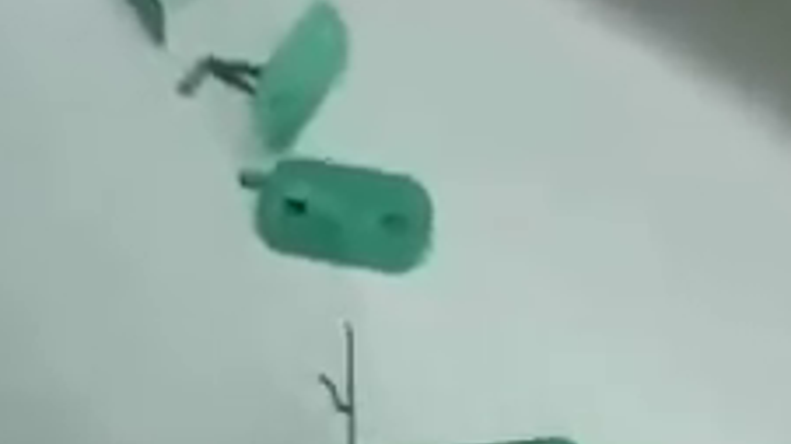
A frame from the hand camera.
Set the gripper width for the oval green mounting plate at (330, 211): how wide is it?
Around 2.3 cm, I'd say.

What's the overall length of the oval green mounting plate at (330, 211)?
I'd say 4.5 cm.

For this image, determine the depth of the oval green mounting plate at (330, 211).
About 18.1 cm.

